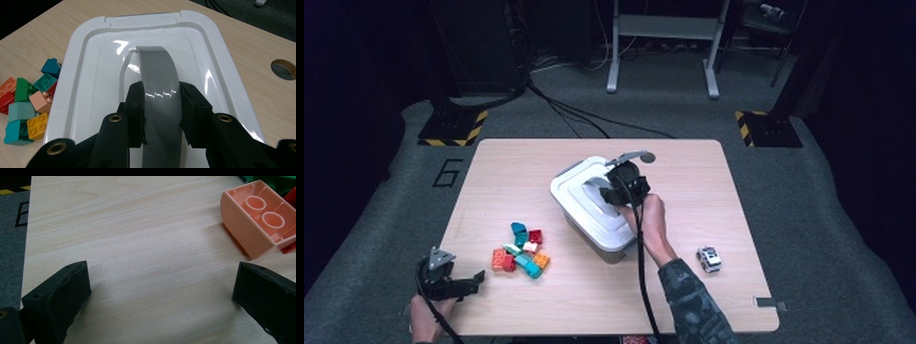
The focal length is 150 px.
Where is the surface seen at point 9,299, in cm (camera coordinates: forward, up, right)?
(68.6, -17.6, -63.2)

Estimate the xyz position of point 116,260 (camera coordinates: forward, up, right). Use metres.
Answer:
(0.108, 0.000, -0.022)

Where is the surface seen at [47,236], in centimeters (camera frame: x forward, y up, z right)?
(11.8, 1.8, -7.8)

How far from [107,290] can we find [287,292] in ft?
0.29

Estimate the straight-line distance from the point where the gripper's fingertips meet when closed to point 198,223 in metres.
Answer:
0.05

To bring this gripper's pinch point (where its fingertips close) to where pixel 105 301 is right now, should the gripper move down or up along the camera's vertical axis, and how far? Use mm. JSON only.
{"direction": "down", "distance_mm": 18}

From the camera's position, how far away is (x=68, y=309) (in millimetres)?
67

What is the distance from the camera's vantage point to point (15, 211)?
3.078ft

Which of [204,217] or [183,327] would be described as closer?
[183,327]

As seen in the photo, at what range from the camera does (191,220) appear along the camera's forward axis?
0.405ft

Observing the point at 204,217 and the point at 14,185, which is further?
the point at 14,185

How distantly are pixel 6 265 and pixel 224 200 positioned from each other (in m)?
1.01

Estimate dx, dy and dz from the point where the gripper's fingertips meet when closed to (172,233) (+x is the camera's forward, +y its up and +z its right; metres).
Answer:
(0.004, 0.028, 0.010)

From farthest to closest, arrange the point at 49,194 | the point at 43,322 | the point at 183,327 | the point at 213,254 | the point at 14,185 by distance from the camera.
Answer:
the point at 14,185, the point at 49,194, the point at 213,254, the point at 183,327, the point at 43,322

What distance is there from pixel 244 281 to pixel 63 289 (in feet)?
0.28

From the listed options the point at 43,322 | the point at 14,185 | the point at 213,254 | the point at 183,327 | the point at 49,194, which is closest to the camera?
the point at 43,322

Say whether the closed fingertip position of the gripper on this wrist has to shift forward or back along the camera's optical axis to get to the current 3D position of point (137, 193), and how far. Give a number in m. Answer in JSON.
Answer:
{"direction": "forward", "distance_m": 0.025}

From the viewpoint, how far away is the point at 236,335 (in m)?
0.09

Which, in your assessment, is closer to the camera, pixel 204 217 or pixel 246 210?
pixel 246 210

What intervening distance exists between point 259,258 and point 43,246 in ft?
0.52

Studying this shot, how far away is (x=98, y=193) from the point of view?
0.14m

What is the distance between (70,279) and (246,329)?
0.10 m

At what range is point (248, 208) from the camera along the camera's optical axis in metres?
0.10

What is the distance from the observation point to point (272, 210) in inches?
4.00

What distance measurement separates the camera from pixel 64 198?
5.37 inches

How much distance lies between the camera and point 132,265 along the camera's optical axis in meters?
0.11

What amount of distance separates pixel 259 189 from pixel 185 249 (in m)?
0.07
